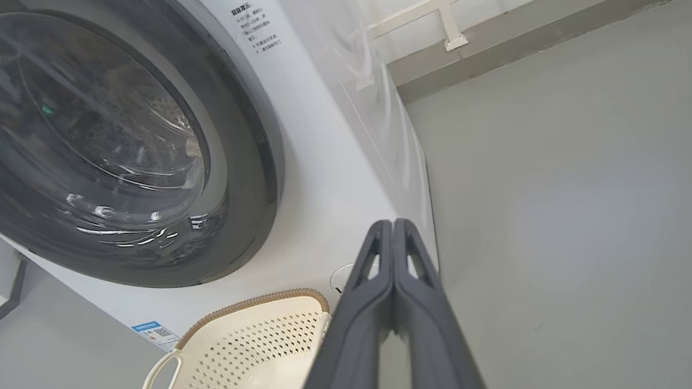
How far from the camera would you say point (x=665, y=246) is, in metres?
Around 0.476 metres.
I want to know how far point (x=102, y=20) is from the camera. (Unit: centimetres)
Around 35.0 centimetres.
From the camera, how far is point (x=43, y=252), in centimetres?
Around 56.1 centimetres.
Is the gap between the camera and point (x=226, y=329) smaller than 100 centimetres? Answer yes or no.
Yes.
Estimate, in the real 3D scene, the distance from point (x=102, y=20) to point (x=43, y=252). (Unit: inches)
Around 15.0 inches.
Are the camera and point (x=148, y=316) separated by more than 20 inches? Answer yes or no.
Yes.
